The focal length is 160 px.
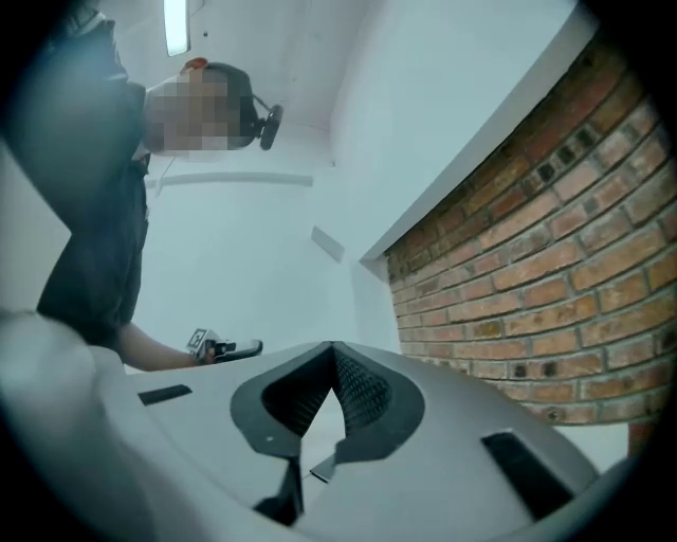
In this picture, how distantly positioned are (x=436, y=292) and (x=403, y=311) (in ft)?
0.687

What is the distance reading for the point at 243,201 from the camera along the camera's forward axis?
3.172 ft

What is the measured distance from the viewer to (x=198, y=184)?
3.016 feet

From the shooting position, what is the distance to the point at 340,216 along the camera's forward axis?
923 millimetres

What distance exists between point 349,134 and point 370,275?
0.971 m

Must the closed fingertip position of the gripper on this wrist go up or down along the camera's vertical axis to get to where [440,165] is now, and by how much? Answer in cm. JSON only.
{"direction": "up", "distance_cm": 31.8}

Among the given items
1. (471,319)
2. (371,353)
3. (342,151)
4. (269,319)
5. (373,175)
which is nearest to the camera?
(371,353)

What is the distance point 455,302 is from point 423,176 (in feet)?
1.314

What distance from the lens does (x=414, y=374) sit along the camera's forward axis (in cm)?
6.3

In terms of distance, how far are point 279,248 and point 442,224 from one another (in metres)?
0.822

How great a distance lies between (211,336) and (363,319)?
599mm

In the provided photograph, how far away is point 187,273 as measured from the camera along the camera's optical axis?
702 millimetres

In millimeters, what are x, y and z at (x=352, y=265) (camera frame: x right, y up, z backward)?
(87, 15, -817)

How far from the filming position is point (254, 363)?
0.230 feet

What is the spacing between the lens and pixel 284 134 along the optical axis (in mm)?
1301

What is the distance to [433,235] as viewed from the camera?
0.537m

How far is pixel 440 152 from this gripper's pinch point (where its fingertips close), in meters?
0.499

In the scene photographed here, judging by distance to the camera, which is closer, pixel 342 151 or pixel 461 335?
pixel 461 335

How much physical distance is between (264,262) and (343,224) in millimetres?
493

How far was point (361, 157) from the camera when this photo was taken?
0.765 metres

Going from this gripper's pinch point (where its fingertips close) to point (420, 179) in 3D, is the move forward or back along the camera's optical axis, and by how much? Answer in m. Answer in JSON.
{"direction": "forward", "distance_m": 0.297}

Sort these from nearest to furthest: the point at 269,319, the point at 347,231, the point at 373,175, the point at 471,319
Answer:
the point at 471,319 < the point at 373,175 < the point at 269,319 < the point at 347,231

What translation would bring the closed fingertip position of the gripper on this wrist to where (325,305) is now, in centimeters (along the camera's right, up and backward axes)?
(-5.1, -15.0, -74.7)

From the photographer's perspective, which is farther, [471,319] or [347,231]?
[347,231]

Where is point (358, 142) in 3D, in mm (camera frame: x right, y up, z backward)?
(131, 739, -796)

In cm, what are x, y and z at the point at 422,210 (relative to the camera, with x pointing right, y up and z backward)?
(28.9, 19.3, -48.0)

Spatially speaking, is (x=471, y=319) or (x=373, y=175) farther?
(x=373, y=175)
